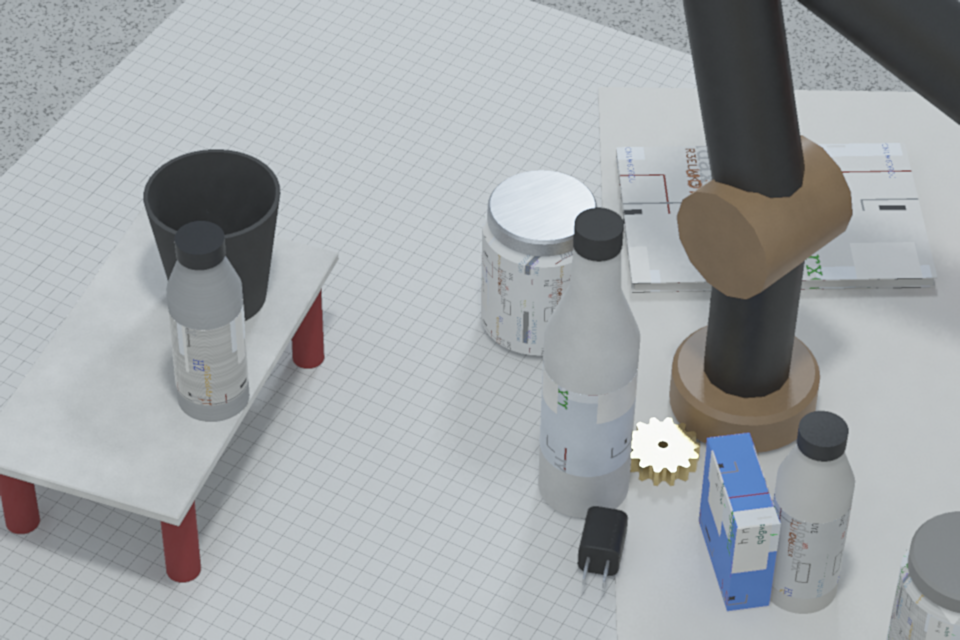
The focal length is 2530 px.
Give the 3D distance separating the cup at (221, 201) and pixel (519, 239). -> About 0.20 meters
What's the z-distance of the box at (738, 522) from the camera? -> About 1.54 meters
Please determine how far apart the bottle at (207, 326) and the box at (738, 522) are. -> About 0.34 meters
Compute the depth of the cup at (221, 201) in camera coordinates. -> About 1.67 meters
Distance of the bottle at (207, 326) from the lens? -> About 1.54 meters
